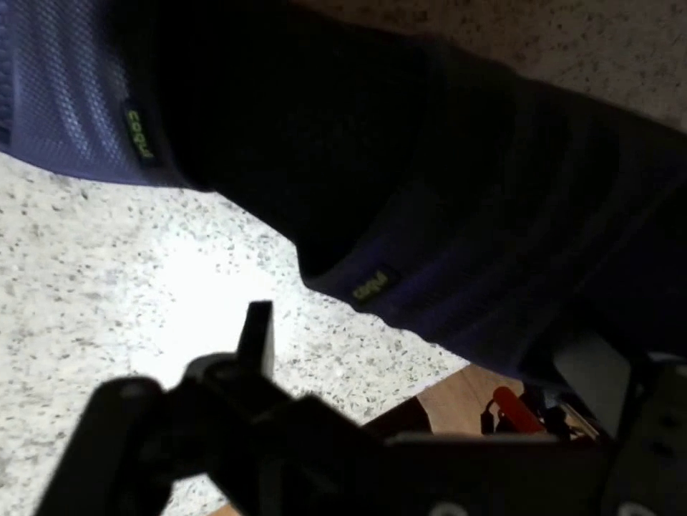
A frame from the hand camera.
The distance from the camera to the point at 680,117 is 0.334 m.
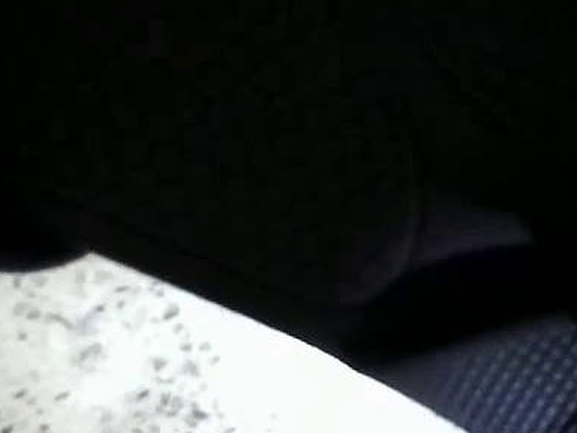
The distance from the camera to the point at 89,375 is 0.261 m.
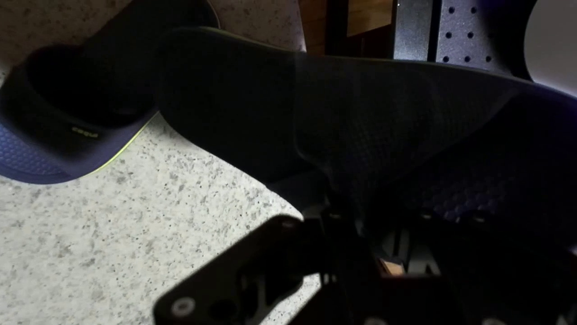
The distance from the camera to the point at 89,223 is 0.396 m.
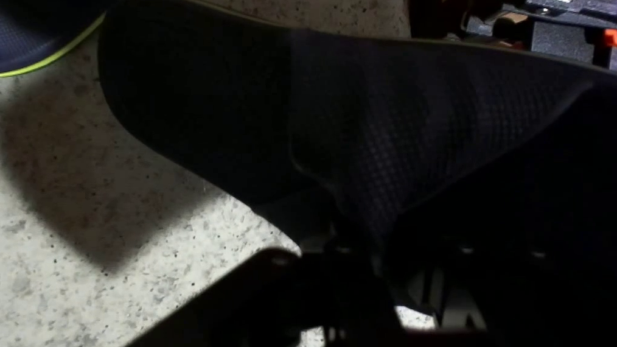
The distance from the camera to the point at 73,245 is 0.334 m.
